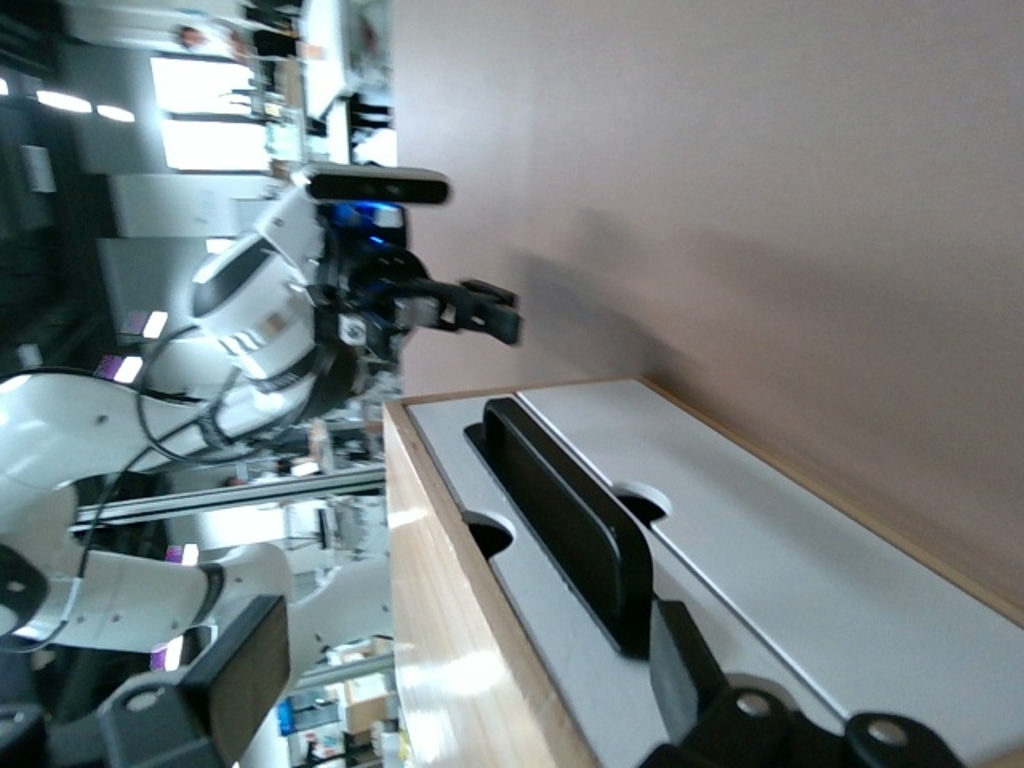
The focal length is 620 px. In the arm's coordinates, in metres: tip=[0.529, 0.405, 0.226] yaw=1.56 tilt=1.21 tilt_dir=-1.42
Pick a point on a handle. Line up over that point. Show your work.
Handle: at (560, 514)
Where the gripper would land: (1013, 477)
Error right in the image: about -0.094 m
Error up in the image: about -0.029 m
Image right, in the arm's axes = (cos(yaw), sin(yaw)) = (cos(1.56), sin(1.56)) = (0.011, 1.000)
Image up, in the arm's axes = (-sin(yaw), cos(yaw)) = (-1.000, 0.011)
Move = error right * image right + error up * image up = -0.094 * (0.011, 1.000) + (-0.029) * (-1.000, 0.011) = (0.028, -0.094) m
New position = tip + move = (0.529, 0.405) + (0.028, -0.094) = (0.557, 0.311) m
Length of the move = sqrt(0.028^2 + (-0.094)^2) = 0.098 m
Lined up before moving (within 0.02 m)? 0.098 >= 0.02, so no
